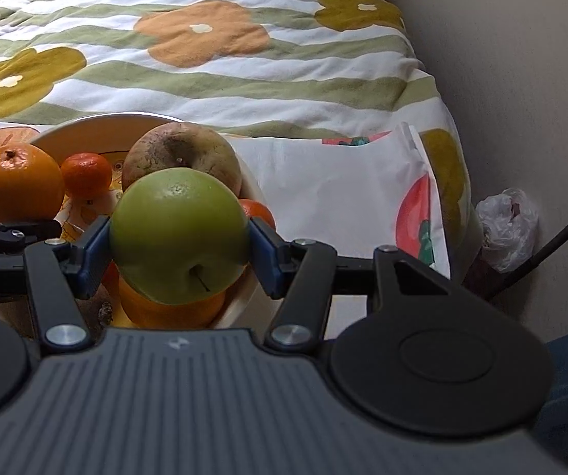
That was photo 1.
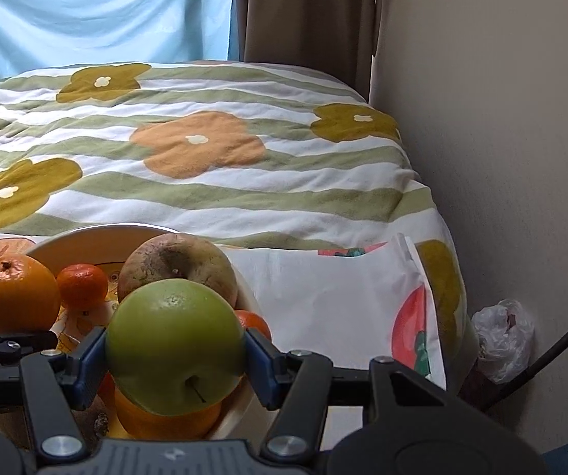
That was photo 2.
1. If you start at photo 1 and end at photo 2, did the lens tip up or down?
up
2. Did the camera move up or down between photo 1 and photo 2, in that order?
up
